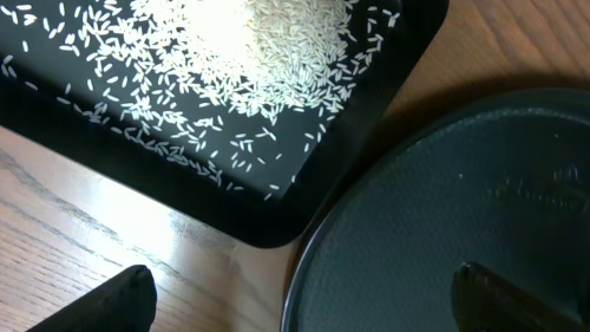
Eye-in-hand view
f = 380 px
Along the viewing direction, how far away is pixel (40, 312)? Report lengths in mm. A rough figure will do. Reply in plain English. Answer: Its depth is about 267 mm.
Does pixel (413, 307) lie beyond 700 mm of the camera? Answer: No
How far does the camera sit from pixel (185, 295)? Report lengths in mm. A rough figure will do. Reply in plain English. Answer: That's 279 mm.
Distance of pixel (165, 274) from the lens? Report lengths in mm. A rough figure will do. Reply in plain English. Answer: Depth: 272 mm.
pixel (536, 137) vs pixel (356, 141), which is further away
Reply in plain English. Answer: Pixel (536, 137), I'd say.
